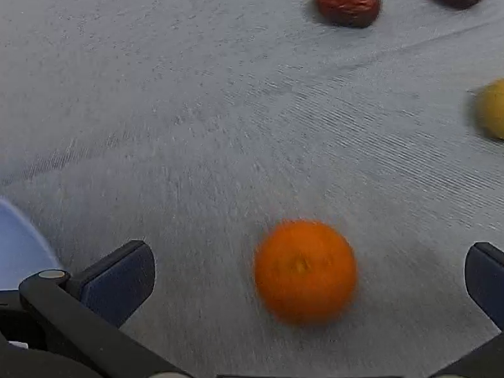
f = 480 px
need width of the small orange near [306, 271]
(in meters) For the small orange near [306, 271], the width is 0.036m.
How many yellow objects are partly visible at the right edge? There is one yellow object at the right edge.
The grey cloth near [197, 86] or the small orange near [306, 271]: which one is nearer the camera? Of the grey cloth near [197, 86] and the small orange near [306, 271], nearest the camera position is the small orange.
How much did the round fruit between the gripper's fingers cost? The photo doesn't show what it cost, so I can't tell.
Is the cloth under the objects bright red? No, the cloth is grey.
